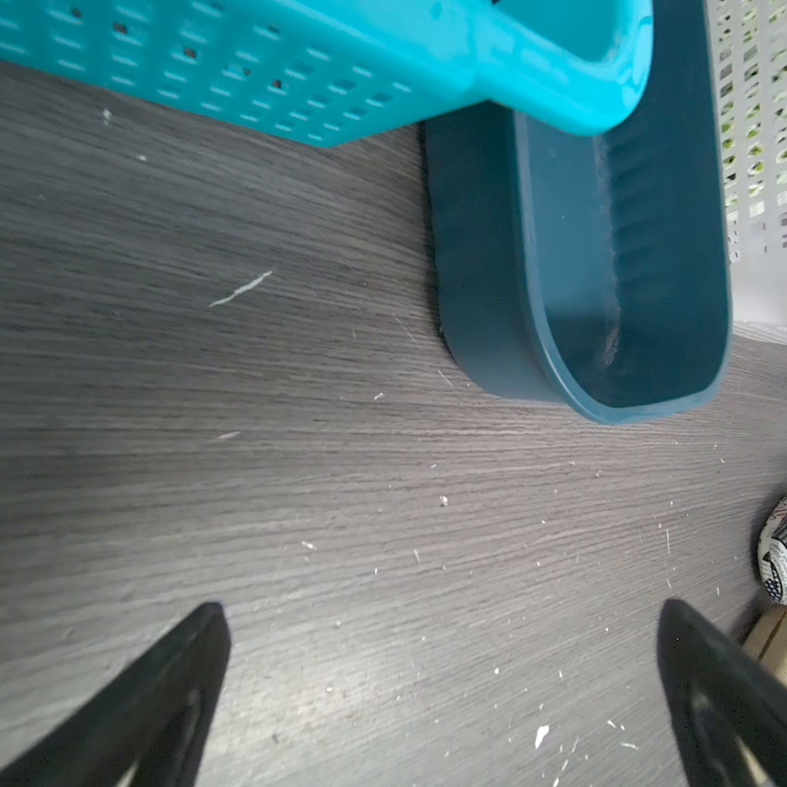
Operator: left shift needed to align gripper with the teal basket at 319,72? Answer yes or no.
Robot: Yes
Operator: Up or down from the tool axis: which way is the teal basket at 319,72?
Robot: Move up.
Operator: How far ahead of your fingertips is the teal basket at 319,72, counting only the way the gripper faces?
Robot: Around 2.5 inches forward.
